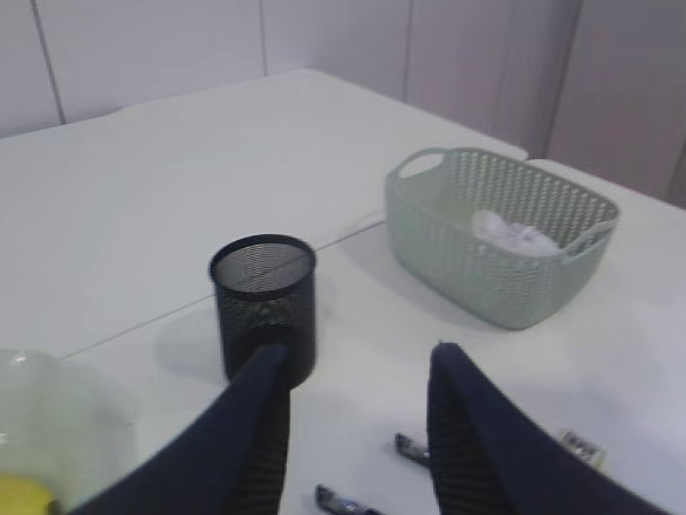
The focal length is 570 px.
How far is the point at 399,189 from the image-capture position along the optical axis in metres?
0.606

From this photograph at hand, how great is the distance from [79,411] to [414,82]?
1.244 m

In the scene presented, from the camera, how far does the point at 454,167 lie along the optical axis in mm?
656

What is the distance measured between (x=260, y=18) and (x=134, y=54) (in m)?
0.257

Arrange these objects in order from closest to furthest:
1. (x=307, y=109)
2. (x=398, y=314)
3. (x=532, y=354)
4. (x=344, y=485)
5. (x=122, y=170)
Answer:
(x=344, y=485) < (x=532, y=354) < (x=398, y=314) < (x=122, y=170) < (x=307, y=109)

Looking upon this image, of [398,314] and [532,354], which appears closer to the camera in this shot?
[532,354]

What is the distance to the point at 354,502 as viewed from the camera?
1.253ft

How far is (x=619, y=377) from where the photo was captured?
48.4cm

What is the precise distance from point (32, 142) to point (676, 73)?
1.640 metres

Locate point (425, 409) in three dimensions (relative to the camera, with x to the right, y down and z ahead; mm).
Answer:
(65, 119, 457)

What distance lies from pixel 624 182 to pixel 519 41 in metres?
0.595

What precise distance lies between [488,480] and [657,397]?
462mm

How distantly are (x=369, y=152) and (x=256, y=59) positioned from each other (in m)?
0.423

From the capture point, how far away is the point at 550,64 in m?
1.797

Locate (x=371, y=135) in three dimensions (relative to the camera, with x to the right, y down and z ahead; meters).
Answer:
(0.046, -0.197, 0.920)

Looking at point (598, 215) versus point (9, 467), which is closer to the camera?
point (9, 467)

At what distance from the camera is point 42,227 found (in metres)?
0.687

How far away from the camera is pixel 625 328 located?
1.754ft

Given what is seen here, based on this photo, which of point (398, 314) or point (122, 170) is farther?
point (122, 170)

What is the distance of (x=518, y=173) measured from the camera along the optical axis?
0.622 metres

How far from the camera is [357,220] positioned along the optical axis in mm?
699

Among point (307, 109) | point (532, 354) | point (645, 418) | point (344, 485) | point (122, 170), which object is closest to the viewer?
point (344, 485)

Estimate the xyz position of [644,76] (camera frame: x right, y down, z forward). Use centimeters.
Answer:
(88.3, -53.1, 167.5)
